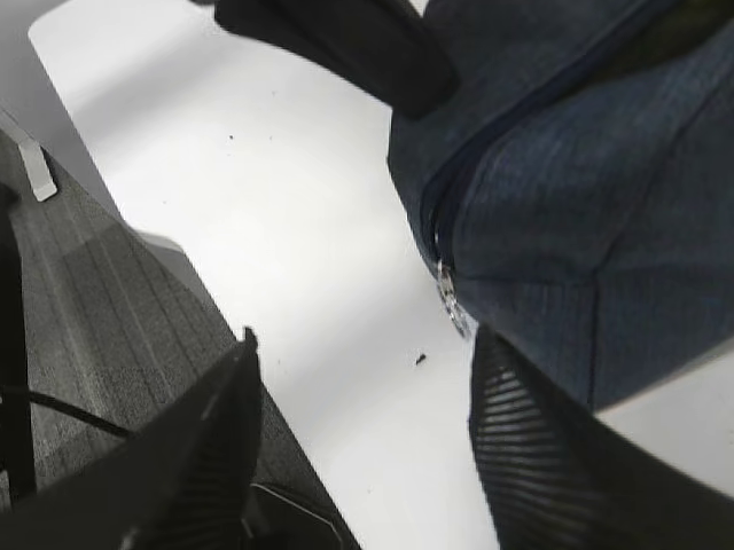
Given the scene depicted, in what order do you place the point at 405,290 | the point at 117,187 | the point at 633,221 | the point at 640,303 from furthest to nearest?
the point at 117,187
the point at 405,290
the point at 640,303
the point at 633,221

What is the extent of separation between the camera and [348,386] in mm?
308

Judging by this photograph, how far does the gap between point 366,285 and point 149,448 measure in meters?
0.266

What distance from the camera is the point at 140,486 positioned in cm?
6.8

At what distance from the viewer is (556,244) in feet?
0.592

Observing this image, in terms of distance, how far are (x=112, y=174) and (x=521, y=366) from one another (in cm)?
43.9

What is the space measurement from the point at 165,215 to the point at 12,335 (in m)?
0.138

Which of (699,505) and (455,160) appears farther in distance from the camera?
(455,160)

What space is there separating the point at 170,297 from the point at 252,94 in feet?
2.794

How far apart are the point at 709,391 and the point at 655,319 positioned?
0.072m

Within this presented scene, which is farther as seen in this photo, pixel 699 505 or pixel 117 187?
pixel 117 187

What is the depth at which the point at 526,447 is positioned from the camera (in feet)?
0.286

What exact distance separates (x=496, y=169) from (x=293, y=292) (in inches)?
8.22

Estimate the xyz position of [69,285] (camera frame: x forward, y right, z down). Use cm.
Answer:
(133.1, -70.5, 7.5)

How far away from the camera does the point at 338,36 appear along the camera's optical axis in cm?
18.2

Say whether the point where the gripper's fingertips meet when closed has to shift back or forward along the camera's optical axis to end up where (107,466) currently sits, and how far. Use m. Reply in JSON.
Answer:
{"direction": "back", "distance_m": 0.048}

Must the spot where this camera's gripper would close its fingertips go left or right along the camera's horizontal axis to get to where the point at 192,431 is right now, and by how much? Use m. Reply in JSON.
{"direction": "left", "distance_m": 0.024}

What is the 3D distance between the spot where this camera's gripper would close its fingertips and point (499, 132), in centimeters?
9.3

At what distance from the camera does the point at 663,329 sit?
22.9 centimetres

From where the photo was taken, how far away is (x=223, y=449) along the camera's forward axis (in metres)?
0.092

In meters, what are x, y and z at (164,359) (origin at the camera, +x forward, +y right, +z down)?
(1.148, -0.416, 0.214)

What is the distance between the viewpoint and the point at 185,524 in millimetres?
73

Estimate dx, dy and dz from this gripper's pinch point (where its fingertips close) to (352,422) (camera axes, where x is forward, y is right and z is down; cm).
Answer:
(17.5, -0.8, 6.3)

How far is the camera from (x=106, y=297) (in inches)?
50.32

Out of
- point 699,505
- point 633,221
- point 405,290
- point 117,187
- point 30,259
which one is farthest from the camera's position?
point 30,259

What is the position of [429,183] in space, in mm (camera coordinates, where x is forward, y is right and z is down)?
(191, 20, -24)

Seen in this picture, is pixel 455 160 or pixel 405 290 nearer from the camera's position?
pixel 455 160
